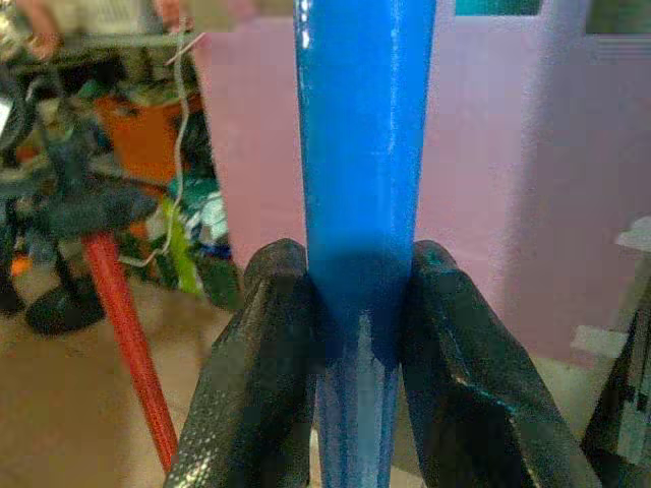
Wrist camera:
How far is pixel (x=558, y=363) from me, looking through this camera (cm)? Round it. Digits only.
48
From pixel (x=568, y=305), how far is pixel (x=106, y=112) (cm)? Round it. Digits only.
113
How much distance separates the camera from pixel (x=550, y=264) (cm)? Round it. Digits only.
43
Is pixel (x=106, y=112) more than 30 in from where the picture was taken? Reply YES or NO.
YES
